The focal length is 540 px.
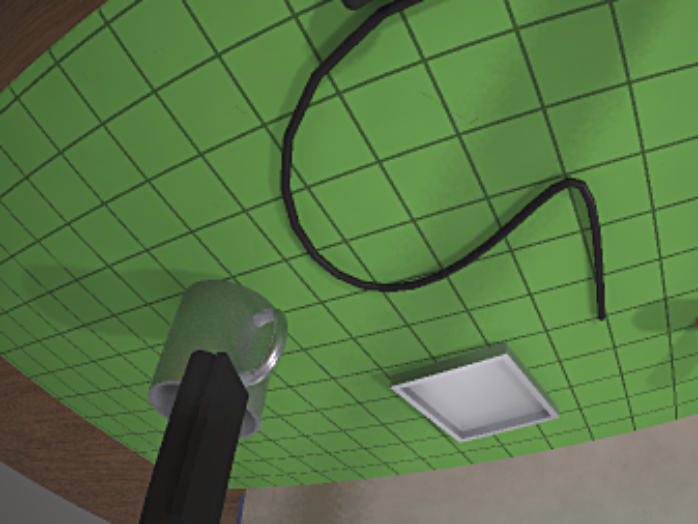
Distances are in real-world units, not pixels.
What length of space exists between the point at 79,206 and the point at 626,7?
14.97 inches

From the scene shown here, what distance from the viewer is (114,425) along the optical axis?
2.197ft

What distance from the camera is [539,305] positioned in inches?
15.37

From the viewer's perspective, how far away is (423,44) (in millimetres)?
257

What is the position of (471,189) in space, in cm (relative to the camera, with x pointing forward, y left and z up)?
(32.0, -7.3, 4.4)

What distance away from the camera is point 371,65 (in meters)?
0.270

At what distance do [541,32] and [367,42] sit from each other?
0.289 feet

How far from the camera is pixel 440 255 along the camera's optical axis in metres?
0.365

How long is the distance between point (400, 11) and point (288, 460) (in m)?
0.571

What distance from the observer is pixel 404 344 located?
1.461ft

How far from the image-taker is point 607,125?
0.272 meters

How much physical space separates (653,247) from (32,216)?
1.550 ft

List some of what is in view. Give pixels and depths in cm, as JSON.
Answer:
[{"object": "mug", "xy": [222, 328], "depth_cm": 38.5}, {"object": "tray", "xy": [477, 394], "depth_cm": 48.8}]

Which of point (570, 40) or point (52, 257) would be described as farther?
point (52, 257)

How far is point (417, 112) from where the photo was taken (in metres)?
0.287

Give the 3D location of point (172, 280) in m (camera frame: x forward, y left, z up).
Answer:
(0.422, 0.142, -0.015)
